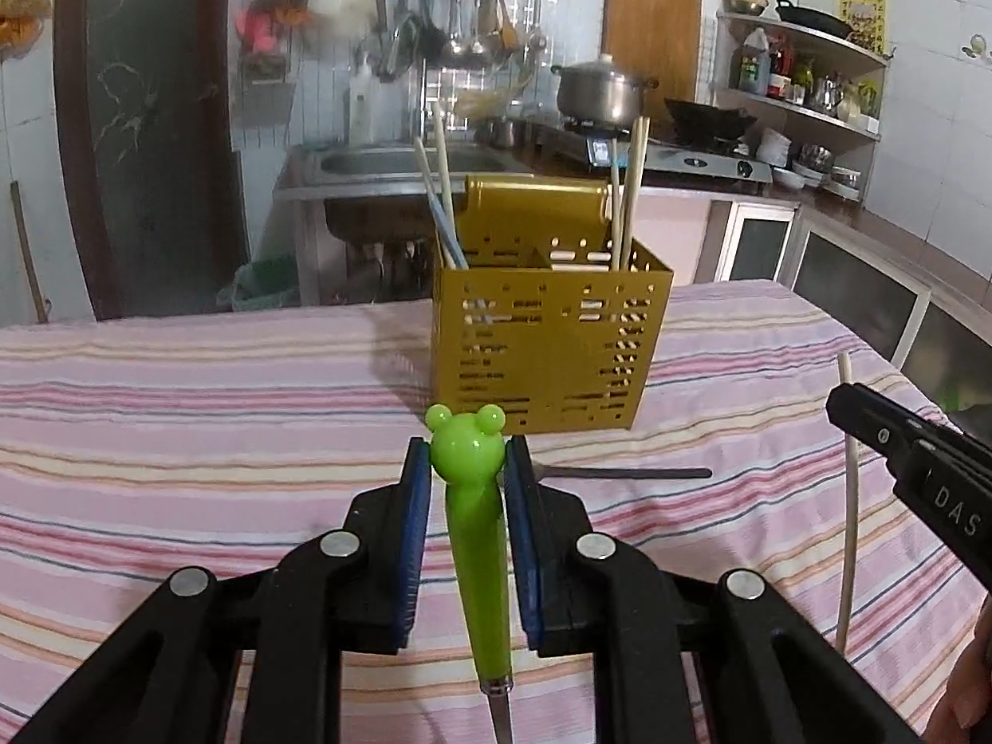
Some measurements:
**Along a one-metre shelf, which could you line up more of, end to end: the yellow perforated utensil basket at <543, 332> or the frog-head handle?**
the frog-head handle

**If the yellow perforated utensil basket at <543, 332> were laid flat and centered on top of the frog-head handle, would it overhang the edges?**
yes

